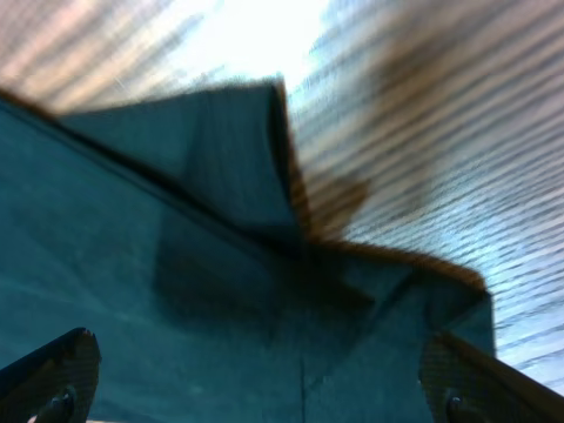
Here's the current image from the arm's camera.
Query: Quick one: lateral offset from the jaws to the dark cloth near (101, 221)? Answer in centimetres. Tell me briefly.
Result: Maybe 5.8 centimetres left.
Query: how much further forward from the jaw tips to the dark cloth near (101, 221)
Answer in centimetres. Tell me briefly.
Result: It's 5.4 centimetres.
